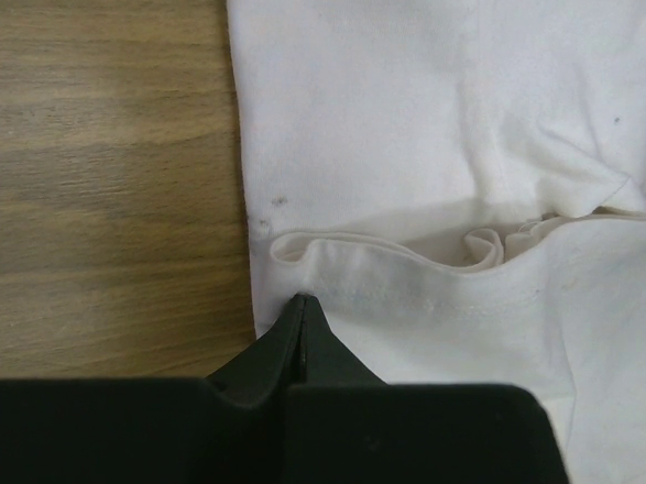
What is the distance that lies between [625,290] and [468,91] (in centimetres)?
12.4

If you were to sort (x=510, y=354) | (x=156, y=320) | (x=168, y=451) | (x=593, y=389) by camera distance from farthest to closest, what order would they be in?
(x=593, y=389) > (x=510, y=354) > (x=156, y=320) > (x=168, y=451)

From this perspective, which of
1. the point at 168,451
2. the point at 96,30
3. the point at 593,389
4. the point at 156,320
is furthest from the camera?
the point at 593,389

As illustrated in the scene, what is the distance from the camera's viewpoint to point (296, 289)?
14.3 cm

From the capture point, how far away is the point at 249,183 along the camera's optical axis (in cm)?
13.1

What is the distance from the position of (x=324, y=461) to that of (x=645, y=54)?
0.628ft

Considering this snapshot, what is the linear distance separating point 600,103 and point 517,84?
0.04 meters

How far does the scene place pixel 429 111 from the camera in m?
0.14

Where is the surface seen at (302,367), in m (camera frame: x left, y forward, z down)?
(0.004, 0.087, 0.026)

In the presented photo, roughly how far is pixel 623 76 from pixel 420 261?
0.10m

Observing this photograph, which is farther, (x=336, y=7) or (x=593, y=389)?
(x=593, y=389)

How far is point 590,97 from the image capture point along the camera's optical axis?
15.5 centimetres

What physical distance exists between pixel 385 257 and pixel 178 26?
9.2 centimetres

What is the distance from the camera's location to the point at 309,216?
0.14 metres

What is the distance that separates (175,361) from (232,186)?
6.3 cm

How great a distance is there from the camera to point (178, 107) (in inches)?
4.81

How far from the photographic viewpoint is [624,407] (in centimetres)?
22.1

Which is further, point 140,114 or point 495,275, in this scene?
point 495,275

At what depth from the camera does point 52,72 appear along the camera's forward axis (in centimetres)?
11.0

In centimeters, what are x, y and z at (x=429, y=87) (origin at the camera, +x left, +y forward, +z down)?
(-3.4, 13.9, -4.9)

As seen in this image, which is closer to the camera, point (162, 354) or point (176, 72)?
point (176, 72)

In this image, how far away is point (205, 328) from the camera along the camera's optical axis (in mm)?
145

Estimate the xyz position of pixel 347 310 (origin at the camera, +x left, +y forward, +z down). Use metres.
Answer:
(-0.008, 0.150, 0.024)
